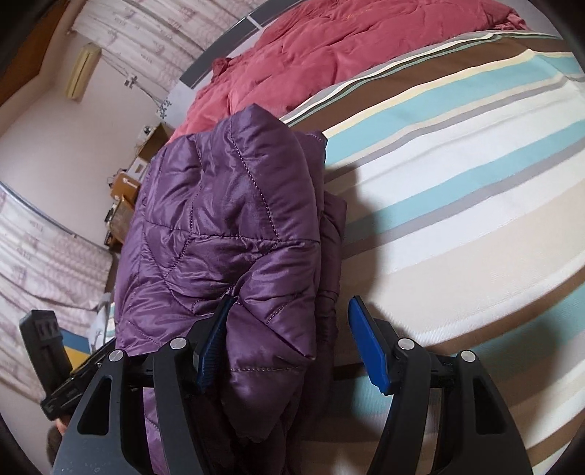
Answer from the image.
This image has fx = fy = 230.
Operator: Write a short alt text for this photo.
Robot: A black gripper with blue-tipped fingers reaches toward a bunched-up purple quilted garment on a striped bed.
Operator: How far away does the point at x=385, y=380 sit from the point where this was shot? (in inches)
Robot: 2.4 inches
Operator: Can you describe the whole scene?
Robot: A gripper with black fingers and blue tips is positioned around a dark purple, quilted, puffy garment lying on a bed. The bed is covered with a sheet striped in white, blue, brown and beige, and a crumpled red cover lies at the far side. Pale walls and patterned curtains are visible in the tilted background.
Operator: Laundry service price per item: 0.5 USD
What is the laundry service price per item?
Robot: 0.5 USD
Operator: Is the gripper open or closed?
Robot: Open
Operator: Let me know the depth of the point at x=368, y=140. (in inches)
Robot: 6.9 inches
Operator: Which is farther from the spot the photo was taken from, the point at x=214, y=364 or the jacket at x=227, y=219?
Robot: The jacket at x=227, y=219
